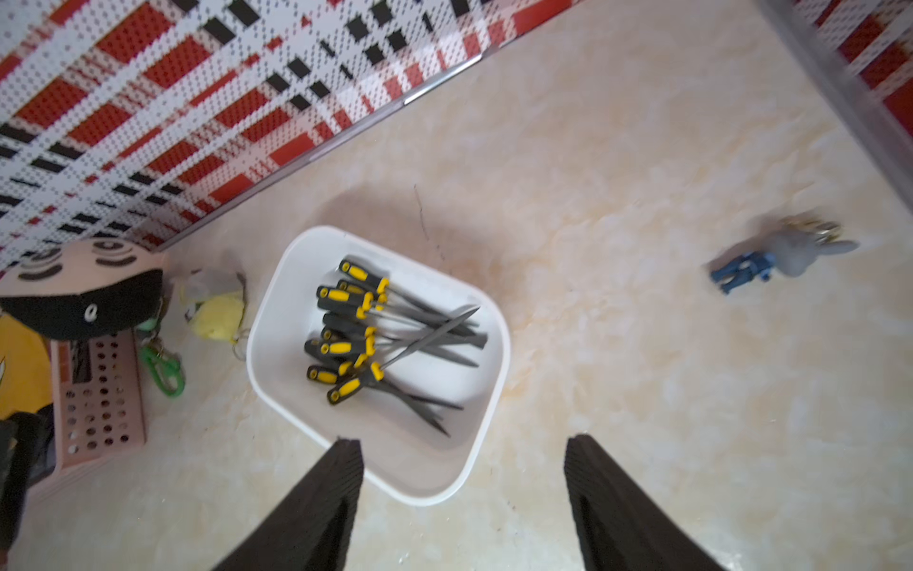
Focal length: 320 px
Q1. How far forward along the gripper's axis does the files seen at <365, 348> sit relative to the gripper's fingertips (millimetres)? Roughly is fine.
A1. 207

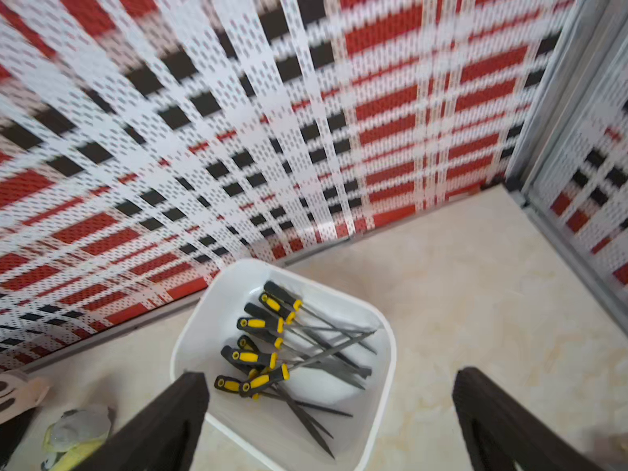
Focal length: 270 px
Q2. How far forward along the gripper's axis does the shallow white plastic storage box seen at <197, 330> sit relative to the gripper's fingertips (millimetres)? Roughly is fine.
A2. 197

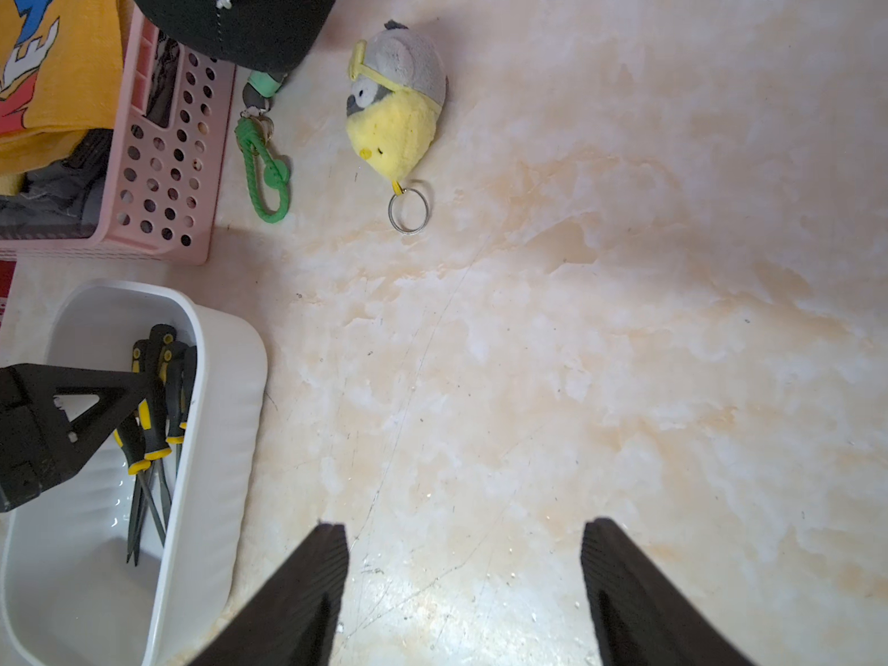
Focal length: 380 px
Q3. How far forward along the gripper's axis does the box seen at <217, 424> sit relative to the gripper's fingertips (millimetres)? Roughly is fine.
A3. 132

